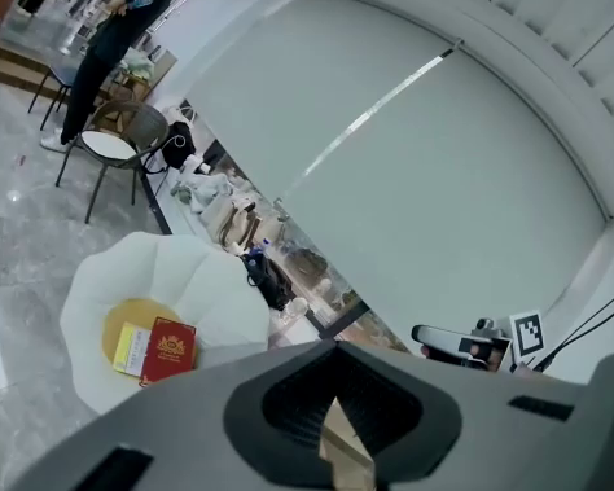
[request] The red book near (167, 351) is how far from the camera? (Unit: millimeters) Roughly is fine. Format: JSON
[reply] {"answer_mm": 620}
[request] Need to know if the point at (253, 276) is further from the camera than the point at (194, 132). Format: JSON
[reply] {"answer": false}
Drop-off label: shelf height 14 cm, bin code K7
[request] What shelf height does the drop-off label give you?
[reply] 14 cm
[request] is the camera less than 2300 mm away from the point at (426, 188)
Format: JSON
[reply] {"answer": true}
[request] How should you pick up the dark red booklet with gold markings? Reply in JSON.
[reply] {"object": "dark red booklet", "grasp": "pinch opposite edges", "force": "gentle", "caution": "avoid bending the cover or dragging the item beside it"}
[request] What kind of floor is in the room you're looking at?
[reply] Grey, shiny, tiled-looking floor
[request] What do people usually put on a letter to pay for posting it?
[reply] A postage stamp
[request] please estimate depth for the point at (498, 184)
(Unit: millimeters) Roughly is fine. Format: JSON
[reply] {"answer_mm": 772}
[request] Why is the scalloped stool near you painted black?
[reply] The scalloped stool isn't black; it's white.
